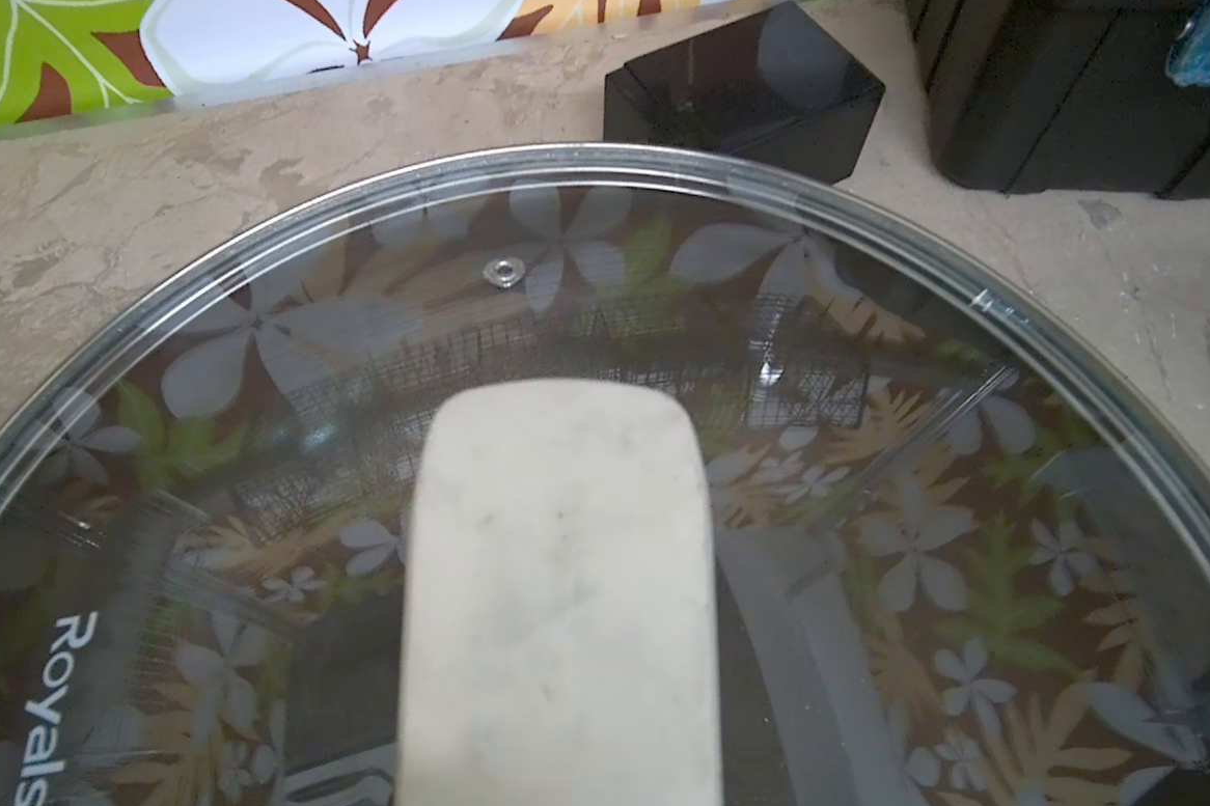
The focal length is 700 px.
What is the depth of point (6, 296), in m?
0.324
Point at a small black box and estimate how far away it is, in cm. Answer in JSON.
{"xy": [754, 90], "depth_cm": 29.7}
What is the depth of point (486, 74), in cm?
38.5
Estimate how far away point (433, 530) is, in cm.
9.2
